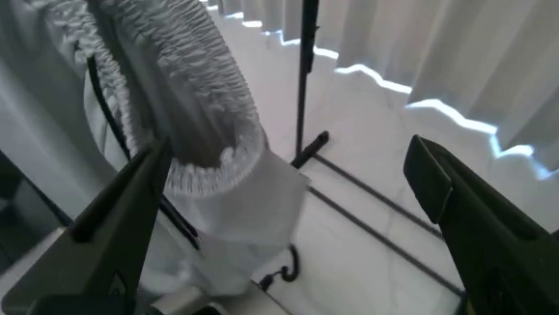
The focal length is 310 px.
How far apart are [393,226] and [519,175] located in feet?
1.880

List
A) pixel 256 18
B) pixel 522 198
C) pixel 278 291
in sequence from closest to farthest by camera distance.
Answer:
pixel 278 291
pixel 522 198
pixel 256 18

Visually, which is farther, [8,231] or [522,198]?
[522,198]

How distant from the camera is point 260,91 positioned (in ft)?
5.047

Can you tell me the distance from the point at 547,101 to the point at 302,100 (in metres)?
0.851

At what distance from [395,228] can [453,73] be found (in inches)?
27.65

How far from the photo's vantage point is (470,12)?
1114 millimetres

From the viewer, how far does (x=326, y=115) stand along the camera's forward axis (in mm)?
1435

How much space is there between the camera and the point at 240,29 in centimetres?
185.0

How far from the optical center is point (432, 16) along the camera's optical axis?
3.963 feet

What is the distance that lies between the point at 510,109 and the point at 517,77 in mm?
138

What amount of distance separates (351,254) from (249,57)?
1.158 m

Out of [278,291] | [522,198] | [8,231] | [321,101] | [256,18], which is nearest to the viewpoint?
[8,231]

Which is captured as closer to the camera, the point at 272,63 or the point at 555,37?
the point at 555,37

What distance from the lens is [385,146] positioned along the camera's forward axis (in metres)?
1.326

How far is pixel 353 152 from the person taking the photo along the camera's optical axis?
1312mm

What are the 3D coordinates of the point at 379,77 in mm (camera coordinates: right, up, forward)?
(489, 391, 1537)

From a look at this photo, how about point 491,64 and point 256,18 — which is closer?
point 491,64

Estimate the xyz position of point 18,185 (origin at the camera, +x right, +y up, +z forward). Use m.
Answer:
(-0.338, -0.036, 0.383)

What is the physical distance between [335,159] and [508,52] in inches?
27.95

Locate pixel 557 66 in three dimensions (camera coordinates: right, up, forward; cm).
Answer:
(90.0, 29.6, 102.9)

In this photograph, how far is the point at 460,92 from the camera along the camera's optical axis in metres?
1.328

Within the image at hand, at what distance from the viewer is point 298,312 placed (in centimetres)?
94.0
